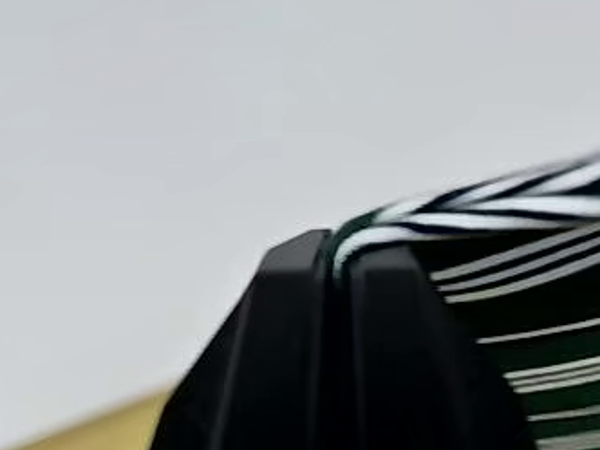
Operator: Give me the depth of the spot at [318, 24].
(a) 42.2 centimetres (b) 91.3 centimetres (c) 197.8 centimetres (d) 19.5 centimetres
Robot: a
Operator: Give the depth of the spot at [234, 335] relative to the camera.
(a) 7.1 centimetres (b) 1.8 centimetres (c) 3.6 centimetres (d) 14.0 centimetres
Robot: a
Operator: distance from camera to the spot at [196, 365]?
(a) 9.8 centimetres (b) 6.9 centimetres
Robot: b
Operator: Where along the depth axis is the spot at [324, 8], counting from the camera?
(a) 41.8 centimetres (b) 21.3 centimetres
Robot: a
Operator: What's the spatial distance between the spot at [234, 335] and the spot at [196, 365]?
Robot: 0.6 centimetres
Operator: Please determine how far apart the spot at [318, 24] and the spot at [324, 8] are.
Robot: 1.2 centimetres
